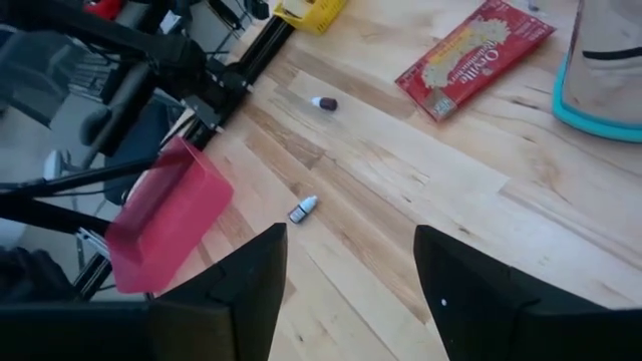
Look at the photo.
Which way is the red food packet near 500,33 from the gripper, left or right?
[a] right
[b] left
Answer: [a] right
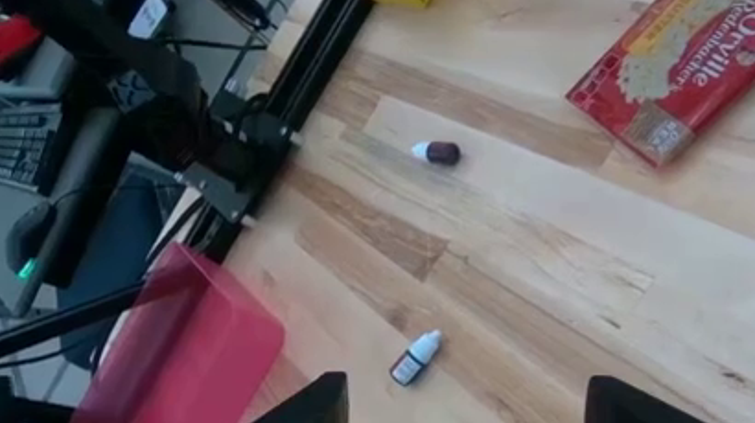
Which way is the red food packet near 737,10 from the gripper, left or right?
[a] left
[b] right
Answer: [b] right
